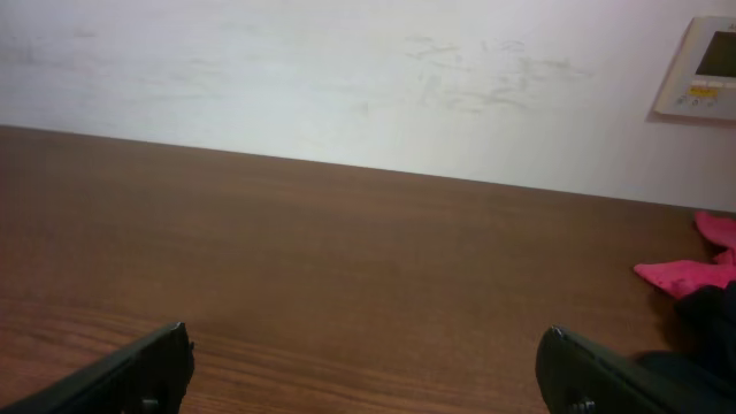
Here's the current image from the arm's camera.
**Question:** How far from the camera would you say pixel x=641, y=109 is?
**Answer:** Estimated at 534 millimeters.

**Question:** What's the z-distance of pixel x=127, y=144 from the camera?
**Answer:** About 655 millimeters.

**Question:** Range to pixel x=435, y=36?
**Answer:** 526 millimeters, roughly.

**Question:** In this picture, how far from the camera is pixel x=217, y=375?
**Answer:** Estimated at 276 millimeters.

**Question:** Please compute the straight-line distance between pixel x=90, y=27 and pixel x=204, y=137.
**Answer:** Straight line: 234 millimeters.

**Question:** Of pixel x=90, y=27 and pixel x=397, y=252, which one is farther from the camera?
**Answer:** Looks like pixel x=90, y=27.

